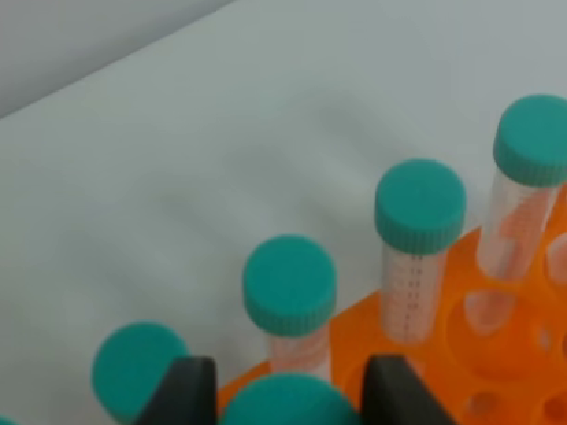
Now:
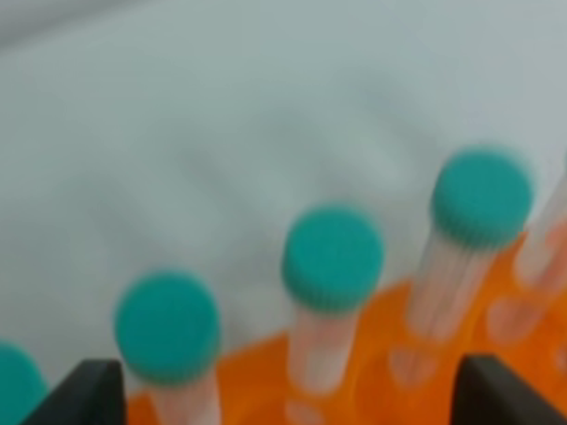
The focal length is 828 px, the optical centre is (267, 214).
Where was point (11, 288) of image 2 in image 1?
[8, 353]
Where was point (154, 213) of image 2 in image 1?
[135, 259]
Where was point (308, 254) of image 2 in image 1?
[265, 285]
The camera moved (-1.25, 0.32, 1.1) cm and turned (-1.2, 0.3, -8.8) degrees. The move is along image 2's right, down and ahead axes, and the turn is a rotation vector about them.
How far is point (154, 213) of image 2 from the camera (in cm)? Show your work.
Match in image 1: (135, 259)
Lens distortion: small
Corrected for the turn = (135, 259) rotated by (1.2, -0.3, 8.8) degrees = (127, 221)
Disparity in x = 127 - 154 = -27 px
Pixels from centre = 127 - 267 = -140 px
Depth = (focal length * move right - pixels from centre * move ahead) / disparity = (828 * (-1.25) - (-140) * 1.1) / (-27) = (-1035 - (-154)) / (-27) = -881 / (-27) = 32.6 cm
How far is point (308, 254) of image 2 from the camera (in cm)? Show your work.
Match in image 1: (265, 285)
Lens distortion: small
Corrected for the turn = (265, 285) rotated by (1.2, -0.3, 8.8) degrees = (251, 266)
Disparity in x = 251 - 308 = -57 px
Pixels from centre = 251 - 267 = -16 px
Depth = (focal length * move right - pixels from centre * move ahead) / disparity = (828 * (-1.25) - (-16) * 1.1) / (-57) = (-1035 - (-17.6)) / (-57) = -1017.4 / (-57) = 17.8 cm
